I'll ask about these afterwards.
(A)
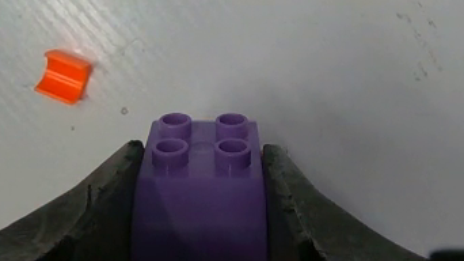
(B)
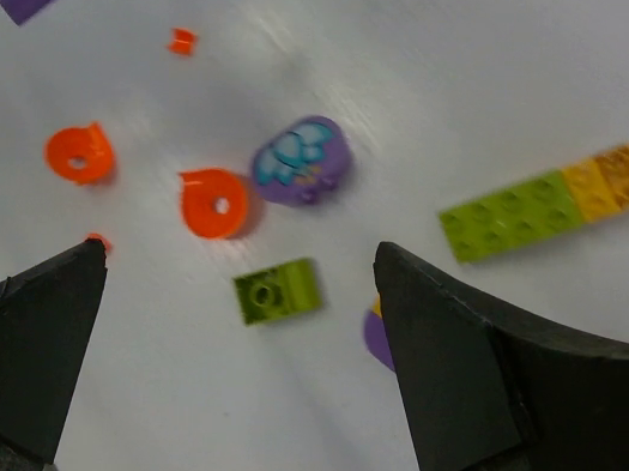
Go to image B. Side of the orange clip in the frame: left.
